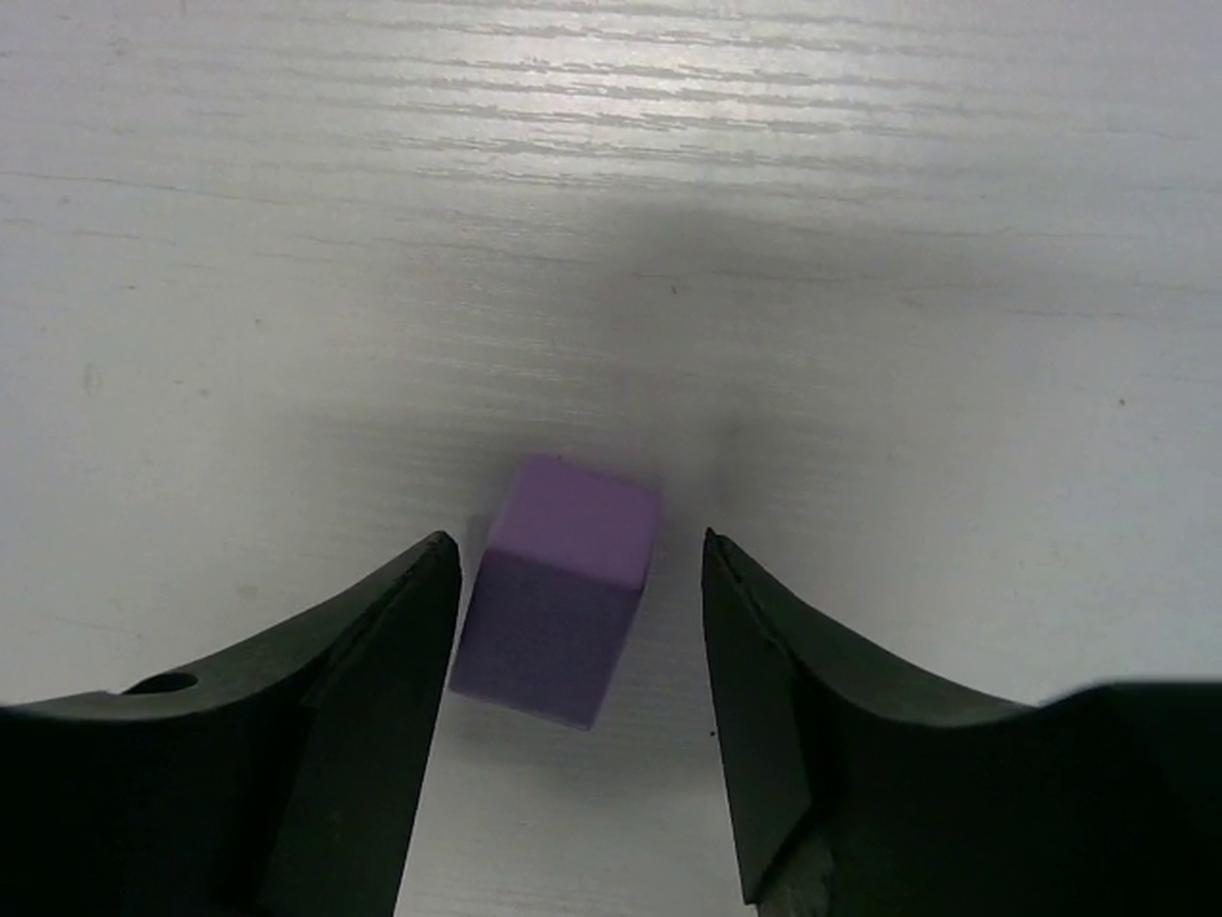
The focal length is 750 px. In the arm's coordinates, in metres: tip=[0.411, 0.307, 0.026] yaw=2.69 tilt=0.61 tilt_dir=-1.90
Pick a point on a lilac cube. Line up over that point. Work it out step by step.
Lilac cube: at (564, 591)
Where the gripper would land: (579, 553)
Error right in the image ≈ -0.002 m
Error up in the image ≈ -0.001 m
Image right, in the arm's axes = (cos(yaw), sin(yaw)) = (cos(2.69), sin(2.69)) = (-0.900, 0.436)
Image up, in the arm's axes = (-sin(yaw), cos(yaw)) = (-0.436, -0.900)
Move = error right * image right + error up * image up = -0.002 * (-0.900, 0.436) + (-0.001) * (-0.436, -0.900) = (0.002, 0.000) m
New position = tip + move = (0.411, 0.307) + (0.002, 0.000) = (0.413, 0.307) m
Distance to move = sqrt(0.002^2 + 0.000^2) = 0.002 m
Already lined up (within 0.02 m)? 0.002 < 0.02, so yes
